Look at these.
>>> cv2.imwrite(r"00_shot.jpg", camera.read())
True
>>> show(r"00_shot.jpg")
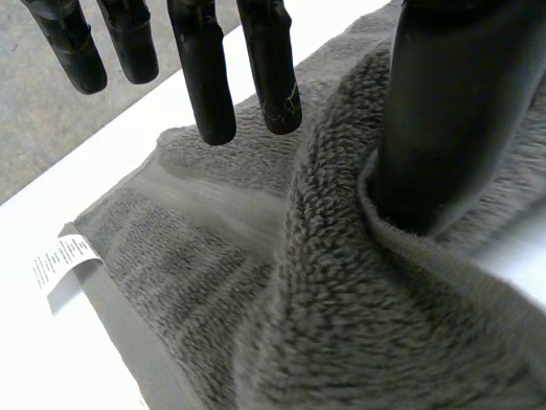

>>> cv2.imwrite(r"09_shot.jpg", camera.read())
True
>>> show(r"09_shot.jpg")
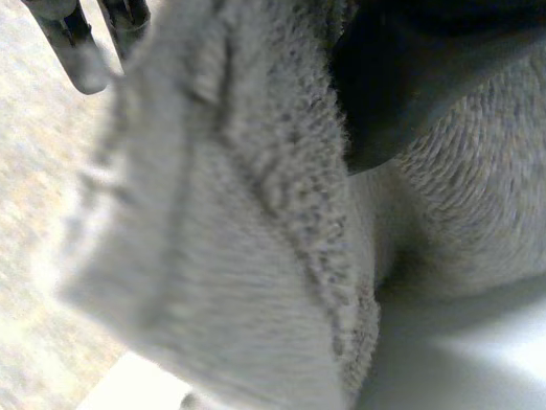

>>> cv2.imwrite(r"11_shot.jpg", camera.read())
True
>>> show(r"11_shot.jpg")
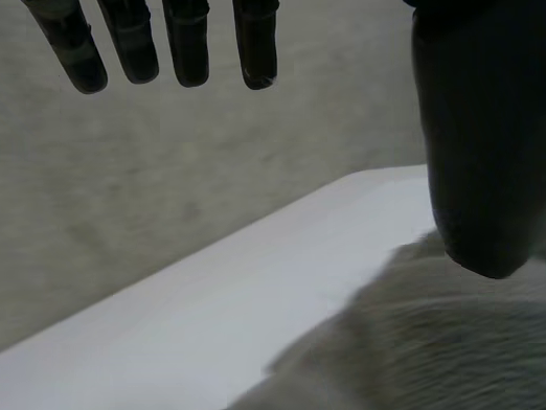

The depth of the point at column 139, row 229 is 656 millimetres.
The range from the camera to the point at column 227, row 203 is 766 millimetres.
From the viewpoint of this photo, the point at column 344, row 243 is 566 millimetres away.
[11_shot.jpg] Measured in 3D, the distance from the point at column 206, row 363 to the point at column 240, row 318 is 74 millimetres.
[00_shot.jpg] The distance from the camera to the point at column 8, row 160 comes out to 572 millimetres.
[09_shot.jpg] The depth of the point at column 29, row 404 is 484 millimetres.
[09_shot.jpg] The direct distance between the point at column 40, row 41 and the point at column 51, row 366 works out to 402 millimetres.
